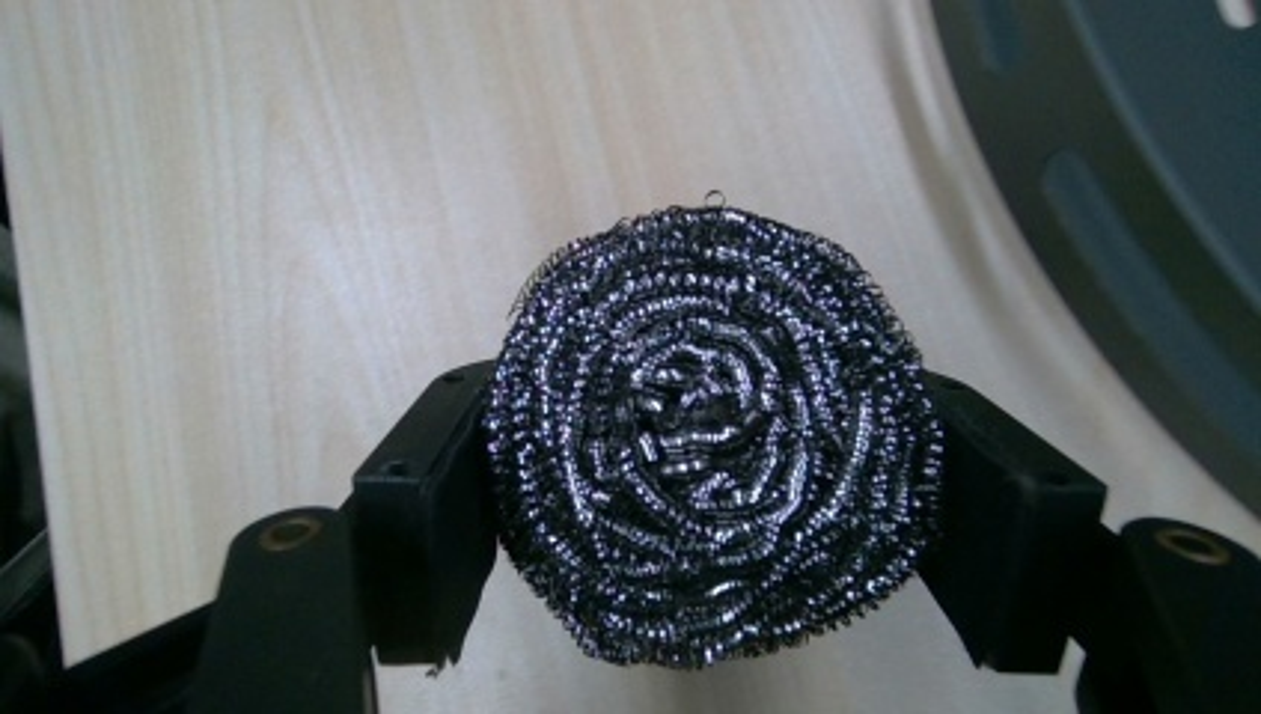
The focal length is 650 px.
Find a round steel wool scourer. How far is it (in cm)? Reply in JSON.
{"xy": [715, 429], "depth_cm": 7.0}
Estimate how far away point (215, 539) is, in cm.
14.8
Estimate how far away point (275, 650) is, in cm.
5.1
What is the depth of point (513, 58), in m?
0.16
